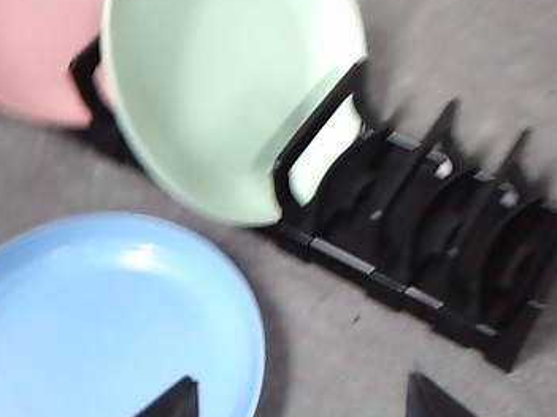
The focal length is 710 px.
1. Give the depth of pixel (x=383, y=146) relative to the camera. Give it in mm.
486 mm
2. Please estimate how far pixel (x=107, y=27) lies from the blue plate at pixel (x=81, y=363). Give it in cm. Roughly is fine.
19 cm
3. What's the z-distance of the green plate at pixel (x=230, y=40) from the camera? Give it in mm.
462 mm
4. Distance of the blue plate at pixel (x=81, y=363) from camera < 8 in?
nope
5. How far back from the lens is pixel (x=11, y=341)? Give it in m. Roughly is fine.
0.43 m
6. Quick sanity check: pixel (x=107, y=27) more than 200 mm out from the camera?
yep
